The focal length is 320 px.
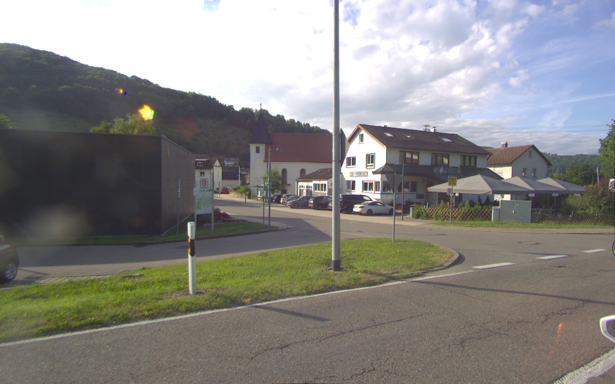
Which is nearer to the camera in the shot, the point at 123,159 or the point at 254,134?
the point at 123,159

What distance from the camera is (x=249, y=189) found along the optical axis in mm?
59962

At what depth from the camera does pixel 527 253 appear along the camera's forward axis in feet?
30.2

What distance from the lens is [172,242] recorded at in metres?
15.4

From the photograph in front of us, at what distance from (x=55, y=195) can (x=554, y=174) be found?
152 ft

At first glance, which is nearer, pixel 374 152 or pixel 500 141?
pixel 374 152

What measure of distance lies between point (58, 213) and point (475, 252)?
67.6 feet

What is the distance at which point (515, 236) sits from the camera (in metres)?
14.0

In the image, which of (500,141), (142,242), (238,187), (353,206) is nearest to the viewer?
(142,242)

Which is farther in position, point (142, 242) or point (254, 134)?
point (254, 134)

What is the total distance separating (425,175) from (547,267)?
3141 centimetres

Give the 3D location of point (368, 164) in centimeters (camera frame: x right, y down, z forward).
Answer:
(699, -349, 3772)

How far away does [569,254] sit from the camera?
9066mm

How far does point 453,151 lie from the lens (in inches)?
1535

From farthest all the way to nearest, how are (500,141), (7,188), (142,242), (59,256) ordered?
(500,141) → (7,188) → (142,242) → (59,256)

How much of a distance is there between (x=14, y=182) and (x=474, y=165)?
44026 mm

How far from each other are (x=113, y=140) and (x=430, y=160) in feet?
113

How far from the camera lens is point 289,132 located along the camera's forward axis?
71032 millimetres

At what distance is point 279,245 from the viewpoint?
12.2 meters

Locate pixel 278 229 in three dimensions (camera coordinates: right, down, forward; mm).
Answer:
(-1751, 1948, 17884)

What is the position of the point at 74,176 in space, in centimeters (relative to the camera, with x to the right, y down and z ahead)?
(-1309, -95, 1757)

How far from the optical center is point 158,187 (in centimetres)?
1861

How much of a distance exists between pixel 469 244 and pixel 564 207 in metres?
21.2
